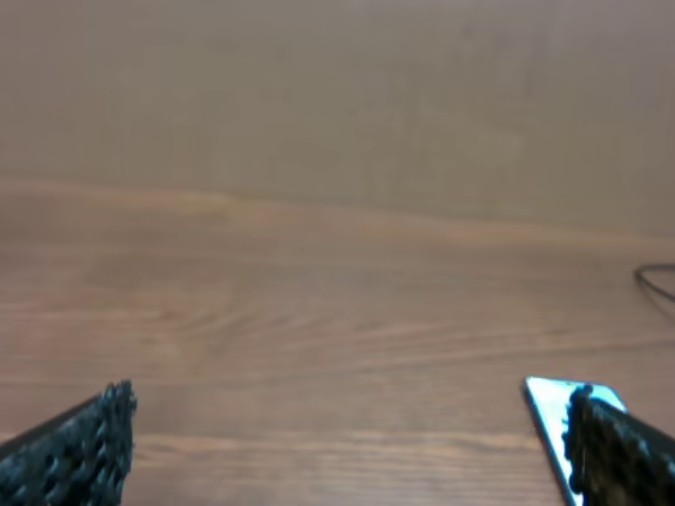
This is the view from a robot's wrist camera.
Q1. In terms of distance from the camera, does the surface at (260, 271) exceed the phone? Answer in JSON.
A1. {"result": true}

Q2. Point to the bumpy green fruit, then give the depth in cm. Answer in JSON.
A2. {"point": null, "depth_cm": null}

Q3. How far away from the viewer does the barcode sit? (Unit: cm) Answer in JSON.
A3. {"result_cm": null}

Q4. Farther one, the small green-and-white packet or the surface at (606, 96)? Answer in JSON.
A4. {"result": null}

